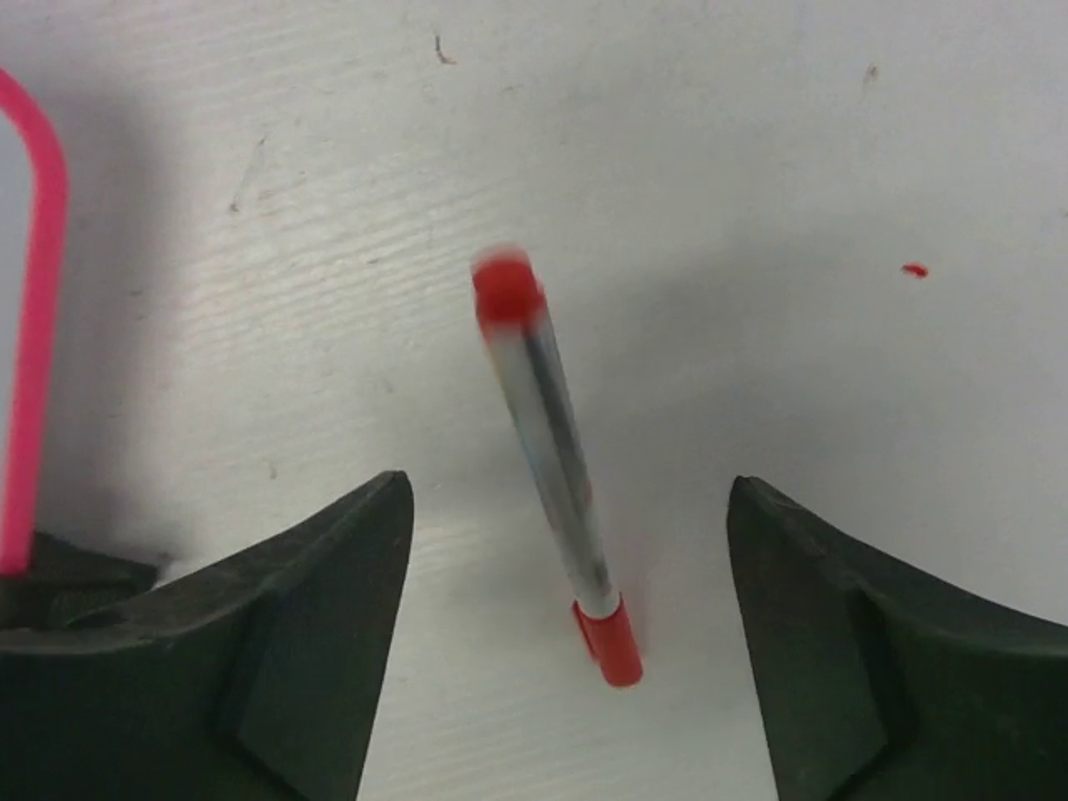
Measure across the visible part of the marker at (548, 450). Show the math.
True size ≈ 12.1 cm
Edge pixels: (496, 251), (610, 685)
Apparent size = √((610 − 496)² + (685 − 251)²) = 449 px
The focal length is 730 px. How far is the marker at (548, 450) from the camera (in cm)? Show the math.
Depth = focal length × true size ÷ apparent size = 730 × 12.1 ÷ 449 = 19.7 cm
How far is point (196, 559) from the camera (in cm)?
18.8
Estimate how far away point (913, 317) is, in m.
0.196
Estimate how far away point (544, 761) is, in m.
0.205
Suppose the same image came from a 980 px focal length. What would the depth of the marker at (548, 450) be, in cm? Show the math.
Depth = focal length × true size ÷ apparent size = 980 × 12.1 ÷ 449 = 26.4 cm
